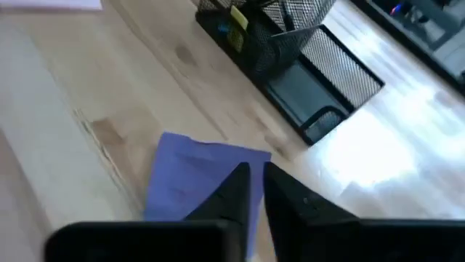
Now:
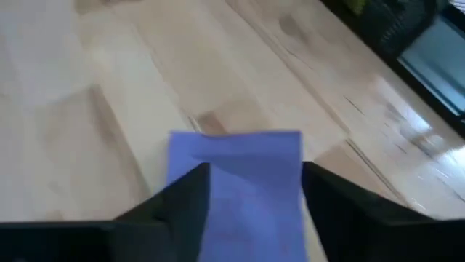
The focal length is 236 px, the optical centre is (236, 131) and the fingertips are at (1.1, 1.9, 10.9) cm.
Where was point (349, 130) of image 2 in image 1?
[227, 138]
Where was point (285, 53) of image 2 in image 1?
[179, 75]
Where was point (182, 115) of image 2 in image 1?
[75, 120]
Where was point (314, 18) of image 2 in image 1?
[205, 51]
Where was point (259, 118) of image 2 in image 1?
[152, 126]
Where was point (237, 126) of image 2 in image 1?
[129, 132]
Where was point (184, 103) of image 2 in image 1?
[78, 110]
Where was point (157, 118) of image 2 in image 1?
[48, 121]
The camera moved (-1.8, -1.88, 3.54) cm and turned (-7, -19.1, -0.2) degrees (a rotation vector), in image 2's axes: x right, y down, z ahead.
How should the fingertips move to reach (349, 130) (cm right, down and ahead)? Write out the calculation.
In image 1: (227, 138)
Lens distortion: small
Corrected for the turn = (227, 138) rotated by (7, 19.1, 0.2) degrees = (308, 109)
Disparity in x = 308 - 349 = -41 px
Pixels from centre = 308 - 236 = 72 px
Depth = (focal length * move right - pixels from centre * move ahead) / disparity = (236 * (-1.8) - 72 * 3.54) / (-41) = (-424.8 - 254.88) / (-41) = -679.68 / (-41) = 16.6 cm
Right of the camera = (x - centre x) * depth / focal length = (349 - 236) * 16.6 / 236 = 7.9 cm
Down from the camera = (y - centre y) * depth / focal length = (130 - 131) * 16.6 / 236 = -0.1 cm
From the fingertips = (right, down, depth) - fingertips = (7.9, -0.1, 16.6) - (1.1, 1.9, 10.9) = (6.8, -2.0, 5.7) cm
Between the fingers? no
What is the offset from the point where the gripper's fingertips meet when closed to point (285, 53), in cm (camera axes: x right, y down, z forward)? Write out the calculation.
In image 1: (179, 75)
Lens distortion: small
Corrected for the turn = (179, 75) rotated by (7, 19.1, 0.2) degrees = (259, 45)
Disparity in x = 259 - 285 = -26 px
Pixels from centre = 259 - 236 = 23 px
Depth = (focal length * move right - pixels from centre * move ahead) / disparity = (236 * (-1.8) - 23 * 3.54) / (-26) = (-424.8 - 81.42) / (-26) = -506.22 / (-26) = 19.5 cm
Right of the camera = (x - centre x) * depth / focal length = (285 - 236) * 19.5 / 236 = 4.0 cm
Down from the camera = (y - centre y) * depth / focal length = (53 - 131) * 19.5 / 236 = -6.4 cm
From the fingertips = (right, down, depth) - fingertips = (4.0, -6.4, 19.5) - (1.1, 1.9, 10.9) = (2.9, -8.3, 8.6) cm
Between the fingers? no
